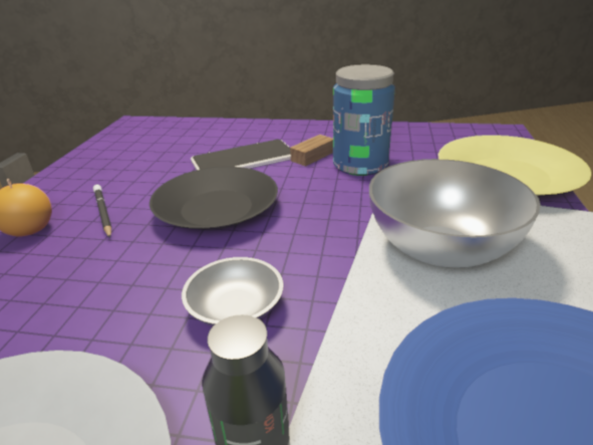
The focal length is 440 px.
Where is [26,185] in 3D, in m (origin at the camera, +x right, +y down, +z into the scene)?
(-0.305, -0.042, 0.498)

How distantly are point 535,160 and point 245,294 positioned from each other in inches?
18.12

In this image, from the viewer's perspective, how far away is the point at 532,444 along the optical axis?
273 mm

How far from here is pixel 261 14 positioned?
7.785 feet

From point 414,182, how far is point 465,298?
15.7cm

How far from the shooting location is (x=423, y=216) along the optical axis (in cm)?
49.5

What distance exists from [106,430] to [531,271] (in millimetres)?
384

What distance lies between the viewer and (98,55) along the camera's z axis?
7.492 feet

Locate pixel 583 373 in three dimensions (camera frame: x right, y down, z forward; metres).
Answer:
(0.207, 0.109, 0.316)

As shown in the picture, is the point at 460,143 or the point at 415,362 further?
the point at 460,143

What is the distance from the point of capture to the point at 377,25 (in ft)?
8.380

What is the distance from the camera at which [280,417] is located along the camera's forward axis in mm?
243

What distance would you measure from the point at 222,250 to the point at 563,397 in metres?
0.325

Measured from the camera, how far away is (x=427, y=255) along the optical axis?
393 mm

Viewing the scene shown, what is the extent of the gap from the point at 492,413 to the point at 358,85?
0.391 meters

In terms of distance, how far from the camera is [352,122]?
566 millimetres

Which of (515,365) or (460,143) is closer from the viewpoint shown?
(515,365)

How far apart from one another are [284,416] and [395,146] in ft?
1.726

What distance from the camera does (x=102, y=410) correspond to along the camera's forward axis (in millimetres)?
297

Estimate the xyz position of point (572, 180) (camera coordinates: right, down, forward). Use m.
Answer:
(0.341, -0.052, 0.543)
